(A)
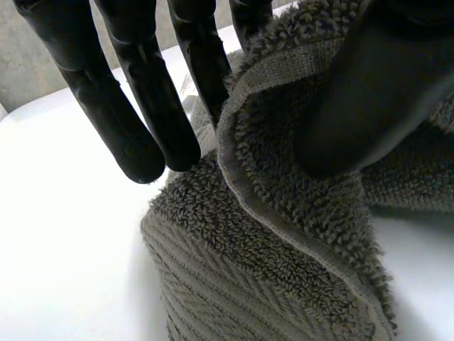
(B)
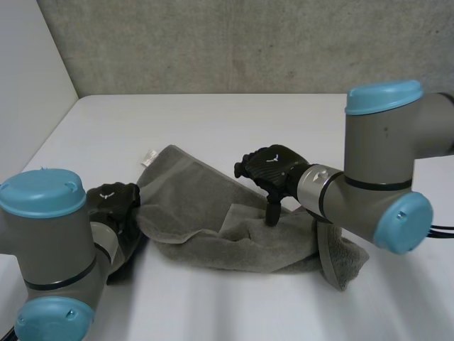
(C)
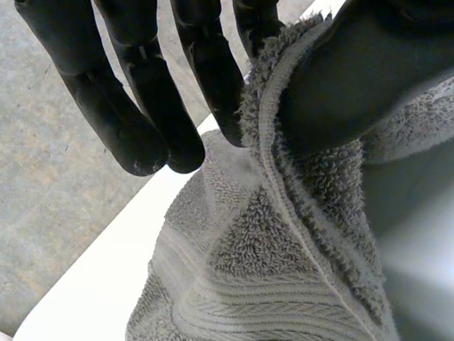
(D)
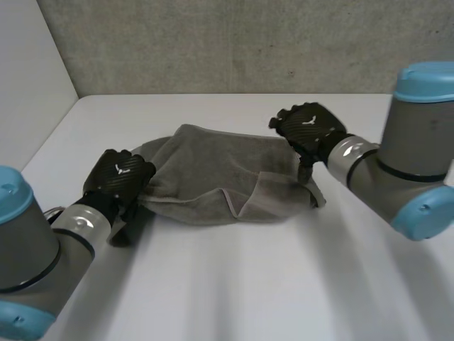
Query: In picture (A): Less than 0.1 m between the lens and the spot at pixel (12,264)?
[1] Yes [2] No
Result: 2
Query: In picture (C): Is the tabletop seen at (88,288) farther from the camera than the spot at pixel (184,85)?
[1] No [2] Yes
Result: 1
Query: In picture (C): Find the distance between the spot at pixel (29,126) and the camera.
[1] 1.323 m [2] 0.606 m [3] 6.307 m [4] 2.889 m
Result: 2
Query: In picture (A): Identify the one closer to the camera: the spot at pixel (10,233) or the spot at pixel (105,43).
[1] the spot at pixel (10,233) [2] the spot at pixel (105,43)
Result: 1
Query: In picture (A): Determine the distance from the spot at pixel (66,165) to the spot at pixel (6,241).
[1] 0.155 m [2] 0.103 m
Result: 2
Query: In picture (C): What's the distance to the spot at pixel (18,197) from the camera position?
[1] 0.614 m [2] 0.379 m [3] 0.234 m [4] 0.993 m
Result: 1
